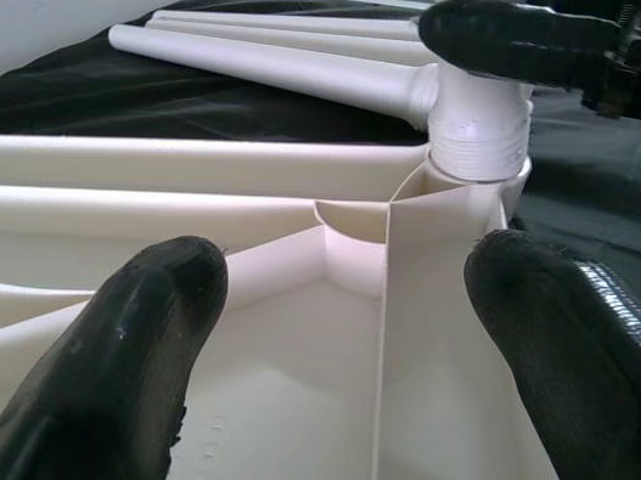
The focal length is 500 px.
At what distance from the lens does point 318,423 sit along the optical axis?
0.573 ft

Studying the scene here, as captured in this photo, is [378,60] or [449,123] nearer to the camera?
[449,123]

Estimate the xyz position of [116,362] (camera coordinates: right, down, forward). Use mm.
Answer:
(-25, 15, 61)

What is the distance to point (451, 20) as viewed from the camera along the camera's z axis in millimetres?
184

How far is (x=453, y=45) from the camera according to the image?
7.39 inches

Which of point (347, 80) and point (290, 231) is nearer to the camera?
point (290, 231)

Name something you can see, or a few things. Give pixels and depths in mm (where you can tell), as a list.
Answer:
- rib (382, 344)
- socket (482, 195): 236 mm

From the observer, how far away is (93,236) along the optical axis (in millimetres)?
258

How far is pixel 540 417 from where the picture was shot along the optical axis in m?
0.078

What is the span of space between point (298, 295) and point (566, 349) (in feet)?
0.522

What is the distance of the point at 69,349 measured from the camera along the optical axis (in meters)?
0.061

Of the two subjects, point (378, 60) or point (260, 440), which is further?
point (378, 60)

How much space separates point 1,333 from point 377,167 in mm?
183

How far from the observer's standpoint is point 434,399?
0.175 metres

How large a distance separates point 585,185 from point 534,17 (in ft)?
0.547

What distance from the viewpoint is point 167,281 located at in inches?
3.02

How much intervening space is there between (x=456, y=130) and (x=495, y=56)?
5.0cm

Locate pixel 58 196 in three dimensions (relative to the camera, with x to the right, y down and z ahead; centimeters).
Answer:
(-13.4, -2.3, 25.2)
